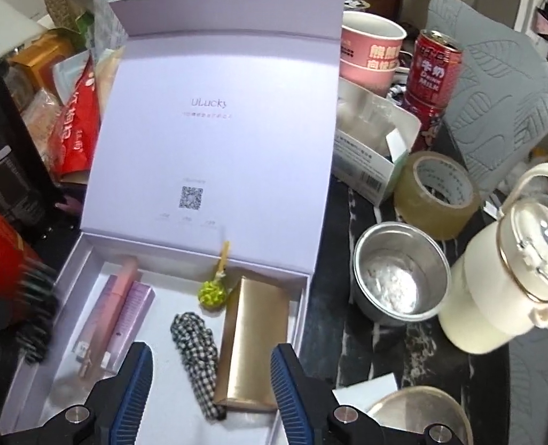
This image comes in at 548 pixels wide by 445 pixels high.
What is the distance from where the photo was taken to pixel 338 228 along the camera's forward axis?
1.180ft

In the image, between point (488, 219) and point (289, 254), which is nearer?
point (289, 254)

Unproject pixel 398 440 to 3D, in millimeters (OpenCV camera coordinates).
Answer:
(37, 56, 70)

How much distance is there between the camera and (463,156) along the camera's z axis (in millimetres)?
479

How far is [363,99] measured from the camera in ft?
1.11

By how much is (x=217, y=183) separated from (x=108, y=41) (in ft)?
0.98

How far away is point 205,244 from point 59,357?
0.18 meters

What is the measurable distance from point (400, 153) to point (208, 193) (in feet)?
0.68

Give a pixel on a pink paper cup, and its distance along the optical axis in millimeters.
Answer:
(371,49), 310 millimeters

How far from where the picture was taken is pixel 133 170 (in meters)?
0.28

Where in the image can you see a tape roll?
(438, 193)

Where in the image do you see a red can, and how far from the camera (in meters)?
(432, 71), 0.337 meters

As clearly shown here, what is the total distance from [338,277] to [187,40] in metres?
0.28

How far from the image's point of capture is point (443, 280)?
27.1cm

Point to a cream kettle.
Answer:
[523, 268]

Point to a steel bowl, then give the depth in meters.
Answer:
[400,279], 0.316 meters

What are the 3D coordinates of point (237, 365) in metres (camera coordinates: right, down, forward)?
(-0.024, 0.101, 0.217)

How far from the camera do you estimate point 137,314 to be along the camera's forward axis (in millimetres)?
271

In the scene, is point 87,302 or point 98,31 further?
point 98,31

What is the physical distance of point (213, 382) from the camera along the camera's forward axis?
23.3cm

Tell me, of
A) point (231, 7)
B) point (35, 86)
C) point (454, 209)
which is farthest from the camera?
point (35, 86)

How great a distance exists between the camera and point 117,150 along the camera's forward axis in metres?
0.28
